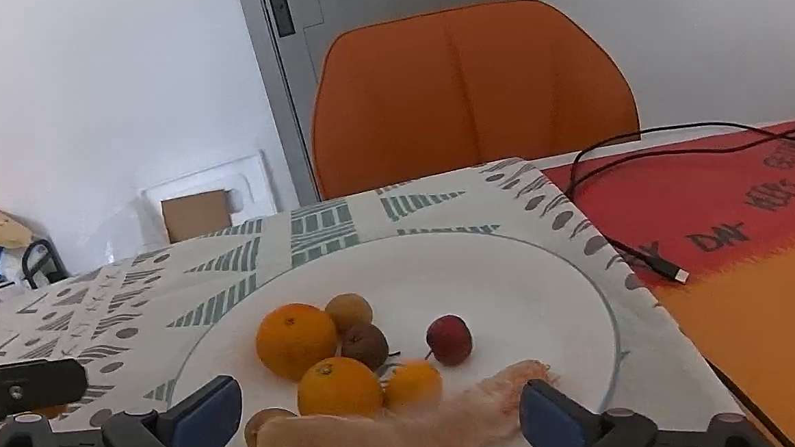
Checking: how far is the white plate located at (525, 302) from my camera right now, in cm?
25.2 cm
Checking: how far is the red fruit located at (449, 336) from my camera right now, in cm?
24.3 cm
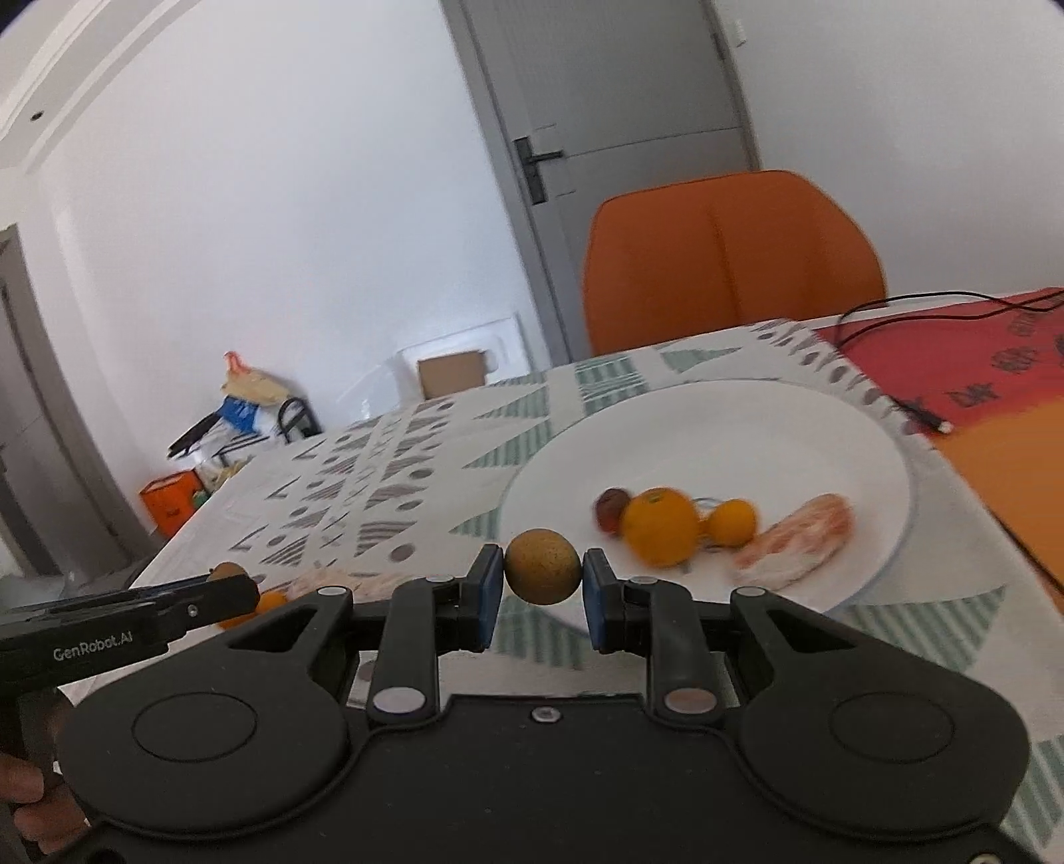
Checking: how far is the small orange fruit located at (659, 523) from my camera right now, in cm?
21.8 cm
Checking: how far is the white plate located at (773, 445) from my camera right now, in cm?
26.9 cm
